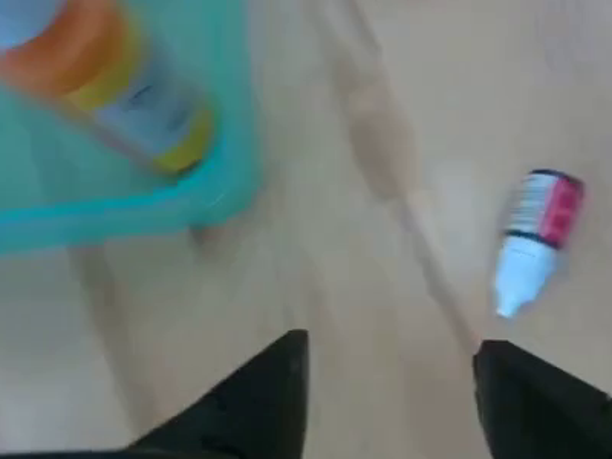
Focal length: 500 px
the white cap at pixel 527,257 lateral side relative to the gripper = right
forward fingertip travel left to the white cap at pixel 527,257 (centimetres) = 5.1
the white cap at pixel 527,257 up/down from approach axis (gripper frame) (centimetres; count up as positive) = +0.5
